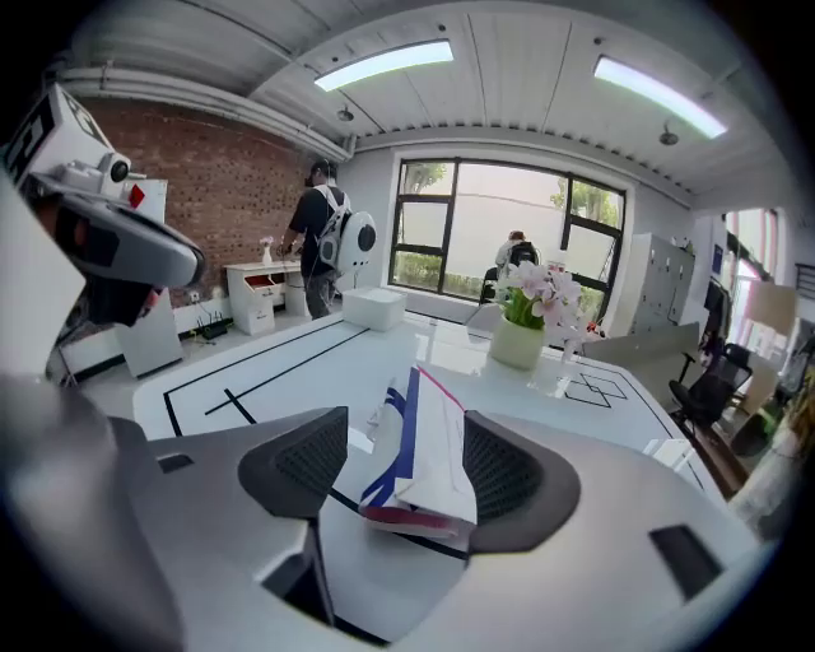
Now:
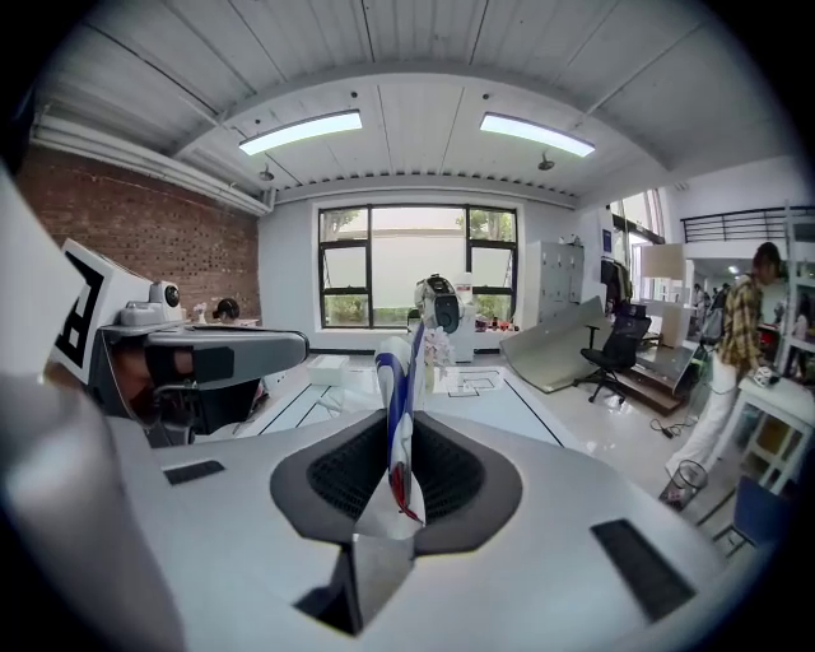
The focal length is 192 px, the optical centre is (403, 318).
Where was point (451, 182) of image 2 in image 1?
[554, 143]
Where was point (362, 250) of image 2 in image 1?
[443, 207]
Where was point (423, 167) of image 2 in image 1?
[522, 121]
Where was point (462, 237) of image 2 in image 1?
[561, 211]
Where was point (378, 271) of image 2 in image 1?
[458, 234]
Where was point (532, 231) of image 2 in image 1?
[642, 221]
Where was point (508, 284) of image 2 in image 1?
[604, 278]
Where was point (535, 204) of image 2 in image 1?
[648, 190]
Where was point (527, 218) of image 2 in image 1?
[638, 204]
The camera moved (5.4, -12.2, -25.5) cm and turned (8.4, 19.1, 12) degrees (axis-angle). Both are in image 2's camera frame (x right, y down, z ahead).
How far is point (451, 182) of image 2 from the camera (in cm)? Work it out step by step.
Match in image 1: (554, 143)
Lens distortion: too large to triangulate
Depth by eye ≈ 257.8 cm
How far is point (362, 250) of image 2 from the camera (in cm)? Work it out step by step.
Match in image 1: (443, 207)
Lens distortion: too large to triangulate
Depth by eye ≈ 318.8 cm
